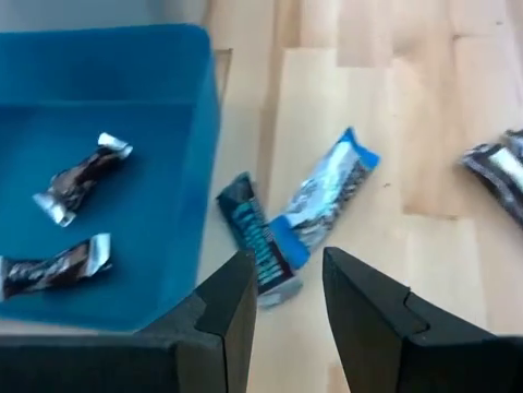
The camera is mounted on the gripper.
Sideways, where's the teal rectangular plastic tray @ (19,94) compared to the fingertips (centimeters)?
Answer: Best guess: 21.2 centimeters left.
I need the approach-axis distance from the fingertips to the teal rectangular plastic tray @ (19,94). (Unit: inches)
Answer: Around 8.3 inches to go.
